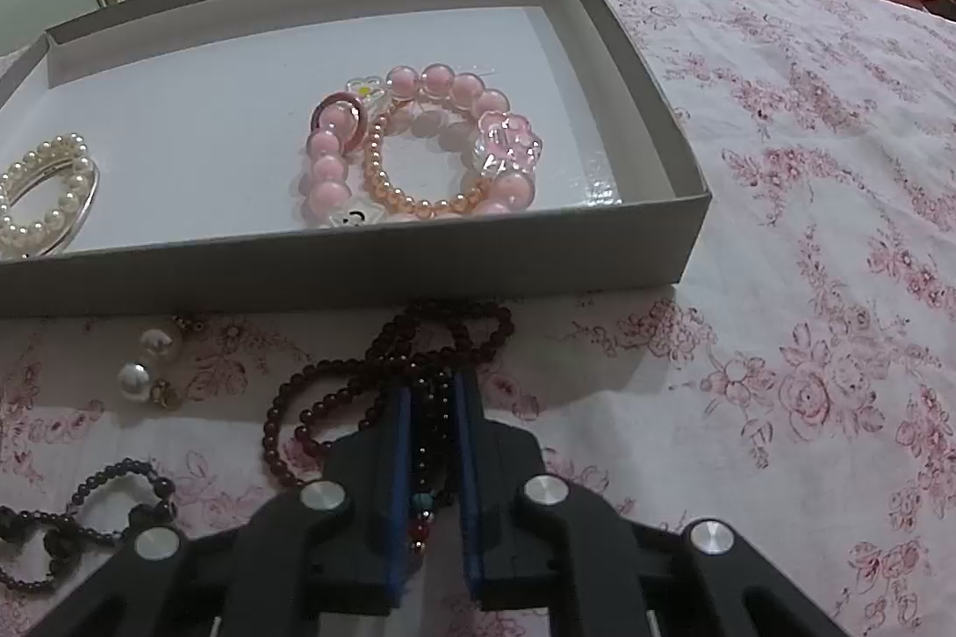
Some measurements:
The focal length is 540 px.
How must the pink flower charm at column 505, row 144 translate in the camera frame (left/right, up/down, forward/back) to arrive where the small pearl at column 134, row 382 is? Measure in centimeters.
left 10, down 7, back 4
Does the white shallow tray at column 193, row 89 need moving right or left to be centred horizontally in the frame?
right
depth relative to the camera, the small pearl vs the white shallow tray at column 193, row 89: farther or closer?
closer
